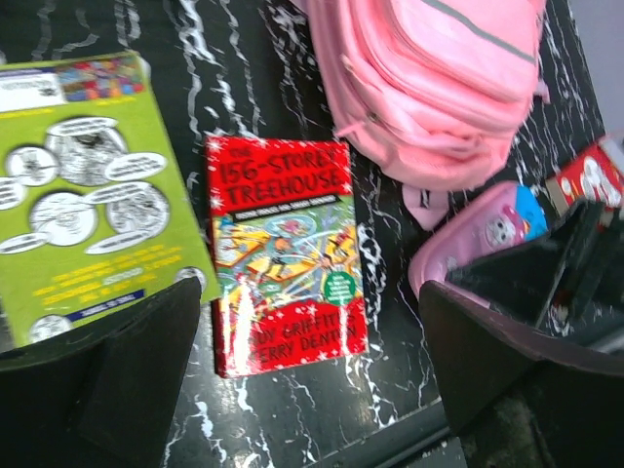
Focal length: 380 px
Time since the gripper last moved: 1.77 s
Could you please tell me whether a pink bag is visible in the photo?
Yes, it is.
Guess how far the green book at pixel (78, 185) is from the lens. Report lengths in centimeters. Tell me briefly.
I'd estimate 26cm.
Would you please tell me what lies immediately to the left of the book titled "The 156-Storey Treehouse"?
A green book
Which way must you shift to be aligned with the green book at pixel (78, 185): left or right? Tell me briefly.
It's left for the green book at pixel (78, 185).
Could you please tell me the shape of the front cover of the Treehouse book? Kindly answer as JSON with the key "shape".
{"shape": "rectangle"}
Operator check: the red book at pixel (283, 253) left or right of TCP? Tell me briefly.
Left, no doubt.
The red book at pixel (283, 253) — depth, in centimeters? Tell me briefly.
Close to 33cm.
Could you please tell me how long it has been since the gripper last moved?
1.77 s
